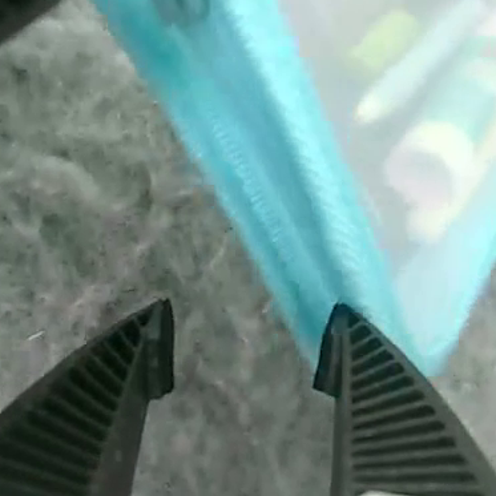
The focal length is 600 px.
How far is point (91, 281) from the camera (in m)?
0.17
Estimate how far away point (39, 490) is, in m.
0.08
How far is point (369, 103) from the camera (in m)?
0.20
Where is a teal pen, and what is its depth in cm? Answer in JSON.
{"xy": [395, 88], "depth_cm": 20.1}
